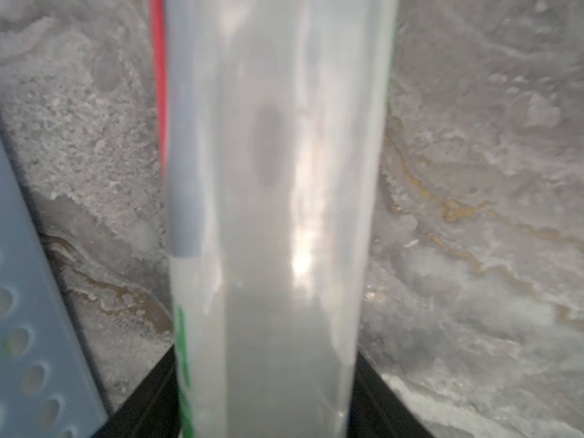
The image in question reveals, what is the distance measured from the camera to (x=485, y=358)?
0.320 feet

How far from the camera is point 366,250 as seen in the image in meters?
0.086

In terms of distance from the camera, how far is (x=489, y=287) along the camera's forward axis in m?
0.091

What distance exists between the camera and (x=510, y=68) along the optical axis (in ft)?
0.247

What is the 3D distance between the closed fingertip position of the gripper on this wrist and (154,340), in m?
0.046

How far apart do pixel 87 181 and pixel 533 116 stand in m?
0.142

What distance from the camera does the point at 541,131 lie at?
0.260ft

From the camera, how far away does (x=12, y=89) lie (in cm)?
7.2

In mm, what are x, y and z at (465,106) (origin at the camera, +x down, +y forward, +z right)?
(-31, 77, 50)

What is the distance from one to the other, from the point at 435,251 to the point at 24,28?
14.9 centimetres

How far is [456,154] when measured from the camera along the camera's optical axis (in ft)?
0.264

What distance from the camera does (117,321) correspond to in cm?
9.3

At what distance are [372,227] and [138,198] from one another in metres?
0.081

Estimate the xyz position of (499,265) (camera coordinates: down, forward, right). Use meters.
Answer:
(0.014, 0.089, 0.067)

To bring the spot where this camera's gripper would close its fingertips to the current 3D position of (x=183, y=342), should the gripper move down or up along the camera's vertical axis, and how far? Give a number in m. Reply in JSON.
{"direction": "up", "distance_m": 0.021}

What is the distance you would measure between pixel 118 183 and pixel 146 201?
0.45 inches

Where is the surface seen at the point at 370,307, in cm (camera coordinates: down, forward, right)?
(3.0, 9.2, 2.8)

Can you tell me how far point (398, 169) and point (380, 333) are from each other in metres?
0.055

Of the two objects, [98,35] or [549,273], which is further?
[549,273]

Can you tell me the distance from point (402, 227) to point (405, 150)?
0.077 feet

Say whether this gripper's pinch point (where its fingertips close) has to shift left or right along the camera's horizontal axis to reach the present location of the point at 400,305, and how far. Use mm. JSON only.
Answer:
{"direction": "right", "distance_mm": 48}

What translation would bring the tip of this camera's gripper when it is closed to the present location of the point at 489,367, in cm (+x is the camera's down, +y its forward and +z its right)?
(0.1, 0.3, 8.1)

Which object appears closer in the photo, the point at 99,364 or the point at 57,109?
the point at 57,109

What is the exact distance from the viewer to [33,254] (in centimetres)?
7.7
